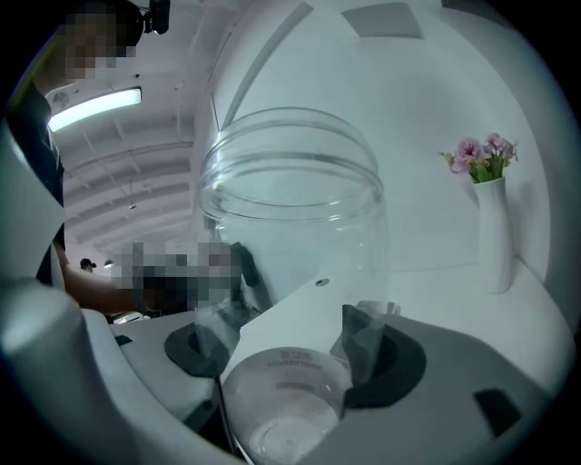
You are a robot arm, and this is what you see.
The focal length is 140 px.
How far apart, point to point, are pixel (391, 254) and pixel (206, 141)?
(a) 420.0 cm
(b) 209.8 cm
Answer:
b
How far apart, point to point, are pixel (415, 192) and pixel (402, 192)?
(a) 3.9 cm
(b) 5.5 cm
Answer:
a
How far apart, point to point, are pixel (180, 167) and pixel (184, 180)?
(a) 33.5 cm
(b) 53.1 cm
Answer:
a
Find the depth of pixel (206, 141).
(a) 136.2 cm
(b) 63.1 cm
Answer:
a
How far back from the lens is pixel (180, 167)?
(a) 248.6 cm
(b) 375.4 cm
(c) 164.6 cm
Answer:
a
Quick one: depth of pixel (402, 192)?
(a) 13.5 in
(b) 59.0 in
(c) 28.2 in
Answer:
a
